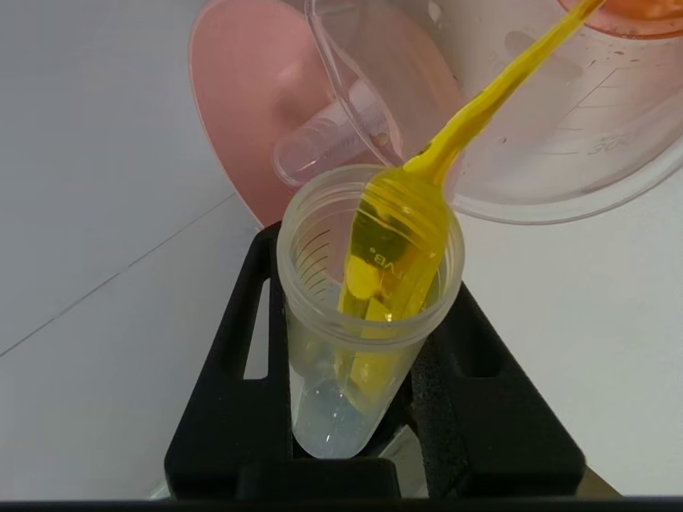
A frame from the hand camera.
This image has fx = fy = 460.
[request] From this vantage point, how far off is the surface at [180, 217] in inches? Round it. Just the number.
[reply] 15
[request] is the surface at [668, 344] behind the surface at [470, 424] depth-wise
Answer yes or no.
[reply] yes
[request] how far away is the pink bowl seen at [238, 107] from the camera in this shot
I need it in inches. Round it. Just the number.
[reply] 10
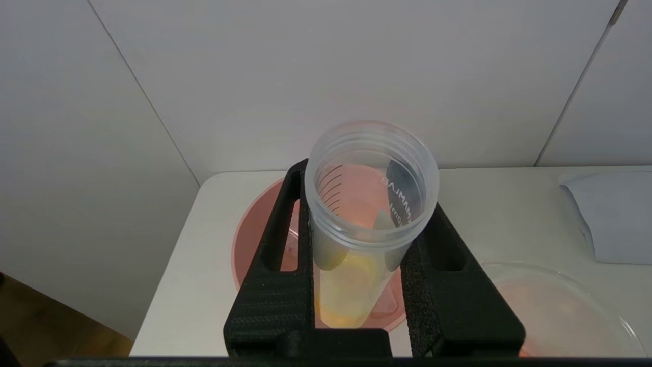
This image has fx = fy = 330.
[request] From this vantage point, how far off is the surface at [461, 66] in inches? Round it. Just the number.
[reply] 11
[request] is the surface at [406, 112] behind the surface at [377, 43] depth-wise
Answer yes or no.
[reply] yes
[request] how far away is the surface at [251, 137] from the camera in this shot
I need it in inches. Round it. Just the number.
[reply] 14
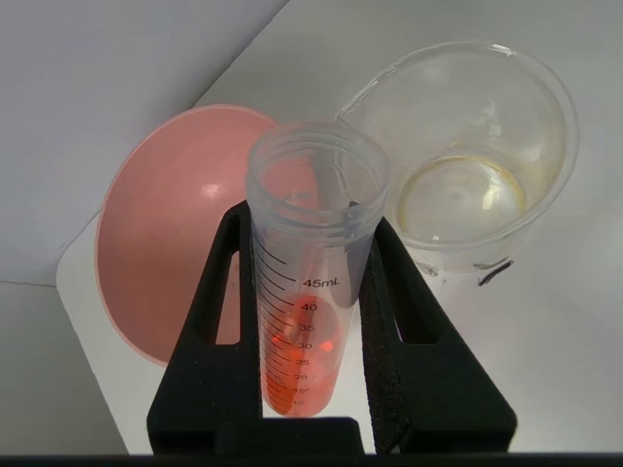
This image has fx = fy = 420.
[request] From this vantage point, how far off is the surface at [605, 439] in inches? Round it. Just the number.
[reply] 8
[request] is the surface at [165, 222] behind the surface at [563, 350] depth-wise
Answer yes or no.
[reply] yes
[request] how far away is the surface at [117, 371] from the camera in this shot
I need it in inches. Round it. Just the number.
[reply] 13
